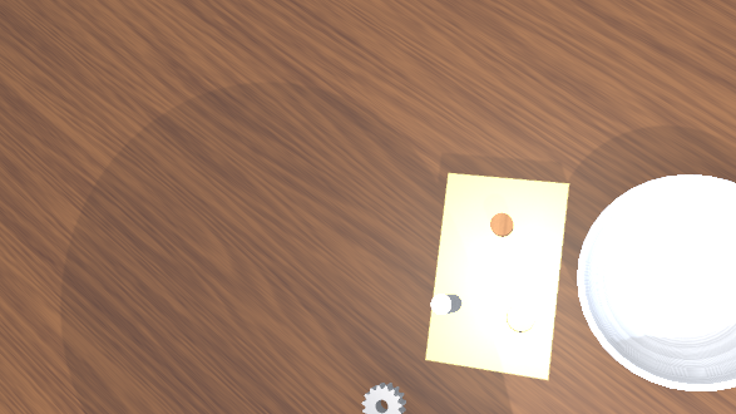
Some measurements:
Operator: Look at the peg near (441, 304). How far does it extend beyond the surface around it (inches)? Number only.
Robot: 1.6
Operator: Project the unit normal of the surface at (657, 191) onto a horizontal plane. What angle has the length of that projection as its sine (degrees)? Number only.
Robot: 55
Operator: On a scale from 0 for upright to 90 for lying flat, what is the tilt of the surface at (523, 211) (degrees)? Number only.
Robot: 90
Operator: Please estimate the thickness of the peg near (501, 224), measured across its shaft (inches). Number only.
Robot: 0.4
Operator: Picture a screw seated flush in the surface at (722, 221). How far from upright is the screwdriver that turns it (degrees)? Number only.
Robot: 36
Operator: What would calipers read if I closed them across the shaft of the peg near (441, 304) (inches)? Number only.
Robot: 0.4
